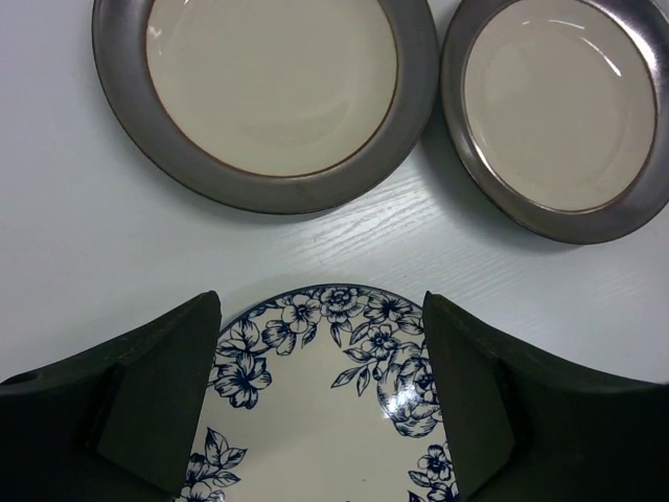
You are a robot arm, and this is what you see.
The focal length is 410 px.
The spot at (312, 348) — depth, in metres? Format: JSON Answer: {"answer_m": 0.280}
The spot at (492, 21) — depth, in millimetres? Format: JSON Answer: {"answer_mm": 316}
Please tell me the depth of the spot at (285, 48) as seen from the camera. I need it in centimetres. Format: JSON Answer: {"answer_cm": 29.2}
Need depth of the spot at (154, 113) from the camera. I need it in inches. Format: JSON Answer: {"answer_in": 10.0}
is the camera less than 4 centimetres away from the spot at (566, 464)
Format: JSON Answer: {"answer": false}
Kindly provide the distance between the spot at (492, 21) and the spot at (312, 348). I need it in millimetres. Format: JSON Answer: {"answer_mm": 284}
